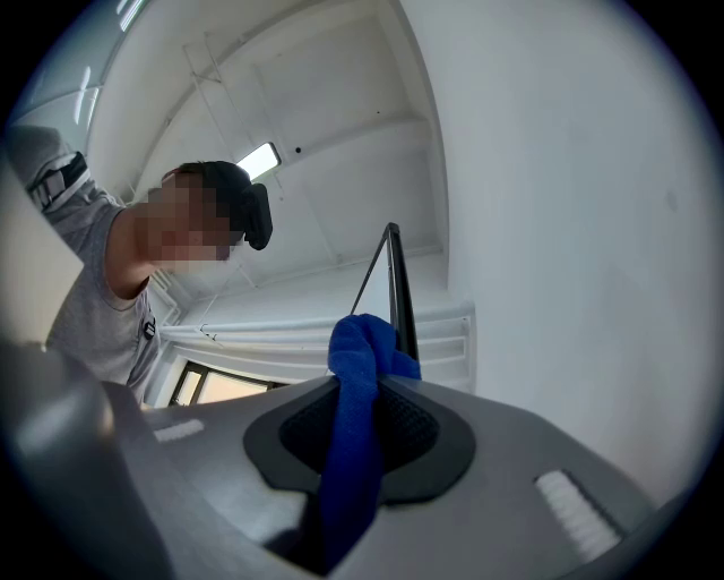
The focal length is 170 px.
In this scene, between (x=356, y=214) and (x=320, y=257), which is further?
(x=320, y=257)

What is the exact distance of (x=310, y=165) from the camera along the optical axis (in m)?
1.497

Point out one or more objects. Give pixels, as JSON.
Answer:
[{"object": "cloth", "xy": [359, 369]}]

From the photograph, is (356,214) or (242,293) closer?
(356,214)

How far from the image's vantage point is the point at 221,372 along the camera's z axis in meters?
2.169

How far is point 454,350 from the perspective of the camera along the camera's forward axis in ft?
3.807

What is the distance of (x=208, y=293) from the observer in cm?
302.2

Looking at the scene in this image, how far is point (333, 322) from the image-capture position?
107.8 cm

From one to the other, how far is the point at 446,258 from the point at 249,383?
2930 millimetres

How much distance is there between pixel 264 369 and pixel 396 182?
245.2cm

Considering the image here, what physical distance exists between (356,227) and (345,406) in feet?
6.599

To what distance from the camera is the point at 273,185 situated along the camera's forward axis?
162.8cm

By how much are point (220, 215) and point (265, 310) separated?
2151mm

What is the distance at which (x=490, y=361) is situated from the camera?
67.3 centimetres

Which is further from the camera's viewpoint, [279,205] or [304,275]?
[304,275]

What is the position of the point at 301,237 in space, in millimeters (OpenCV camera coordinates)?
(-782, -677, 2083)

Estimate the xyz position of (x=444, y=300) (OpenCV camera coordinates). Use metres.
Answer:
(0.702, 0.092, 1.391)

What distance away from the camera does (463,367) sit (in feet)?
3.500
